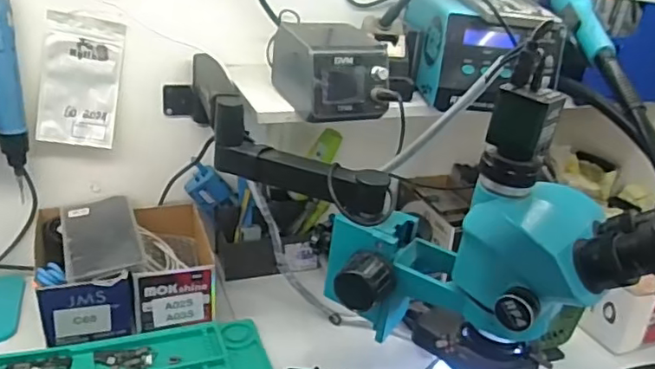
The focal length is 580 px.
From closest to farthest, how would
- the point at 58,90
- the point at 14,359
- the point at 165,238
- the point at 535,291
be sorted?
the point at 535,291 < the point at 14,359 < the point at 58,90 < the point at 165,238

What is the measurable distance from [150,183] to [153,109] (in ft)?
0.342

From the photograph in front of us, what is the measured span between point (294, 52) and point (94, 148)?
0.292 metres

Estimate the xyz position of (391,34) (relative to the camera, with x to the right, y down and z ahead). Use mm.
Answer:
(81, -192, 733)

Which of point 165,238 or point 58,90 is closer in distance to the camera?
point 58,90

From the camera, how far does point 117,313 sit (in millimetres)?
665

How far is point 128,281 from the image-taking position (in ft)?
2.149

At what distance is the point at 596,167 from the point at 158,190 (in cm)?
68.7

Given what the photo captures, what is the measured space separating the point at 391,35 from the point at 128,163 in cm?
38.9

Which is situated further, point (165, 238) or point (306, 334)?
point (165, 238)

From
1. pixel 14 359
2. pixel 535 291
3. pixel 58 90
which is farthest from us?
pixel 58 90

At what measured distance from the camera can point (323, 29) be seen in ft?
2.716

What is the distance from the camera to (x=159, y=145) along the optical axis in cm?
78.4

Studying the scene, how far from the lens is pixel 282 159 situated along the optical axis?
1.955ft

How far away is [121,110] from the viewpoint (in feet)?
2.471

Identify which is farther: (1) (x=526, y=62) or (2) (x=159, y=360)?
(2) (x=159, y=360)

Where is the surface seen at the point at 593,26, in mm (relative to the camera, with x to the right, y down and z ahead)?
(314, -187, 681)

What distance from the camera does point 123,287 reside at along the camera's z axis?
0.654 m

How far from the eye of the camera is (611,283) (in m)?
0.447

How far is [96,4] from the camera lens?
27.41 inches

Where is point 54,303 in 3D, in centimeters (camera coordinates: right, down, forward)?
(-29.9, 13.1, 63.0)

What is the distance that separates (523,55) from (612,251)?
17.1 centimetres

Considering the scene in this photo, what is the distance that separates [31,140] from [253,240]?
0.310m
